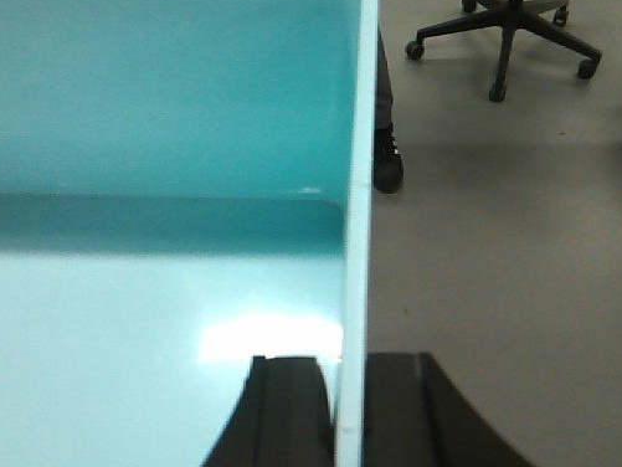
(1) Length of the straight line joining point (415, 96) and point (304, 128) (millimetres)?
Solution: 1827
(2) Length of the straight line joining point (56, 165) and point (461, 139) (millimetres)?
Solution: 1654
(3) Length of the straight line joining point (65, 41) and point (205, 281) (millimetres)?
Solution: 93
